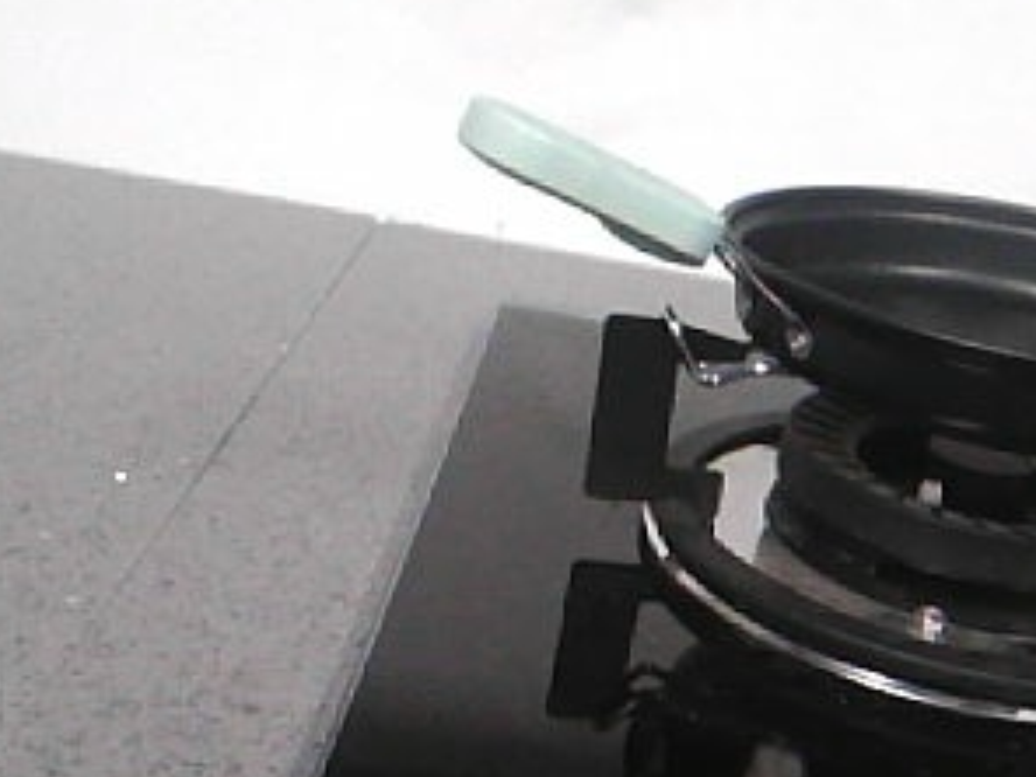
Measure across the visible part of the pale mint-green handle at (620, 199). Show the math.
Actual size ≈ 6.1 cm
Opposite edges: (460, 119), (714, 246)
Size in the image = sqrt((714 - 460)^2 + (246 - 119)^2) = 284 px
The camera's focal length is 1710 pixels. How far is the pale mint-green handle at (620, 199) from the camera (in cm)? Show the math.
Depth = focal length * actual size / size in the image = 1710 * 6.1 / 284 = 36.7 cm
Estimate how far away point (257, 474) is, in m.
0.473
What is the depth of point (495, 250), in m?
0.708
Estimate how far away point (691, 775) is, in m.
0.367
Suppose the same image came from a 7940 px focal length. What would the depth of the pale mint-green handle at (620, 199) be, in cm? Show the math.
Depth = focal length * actual size / size in the image = 7940 * 6.1 / 284 = 170.5 cm
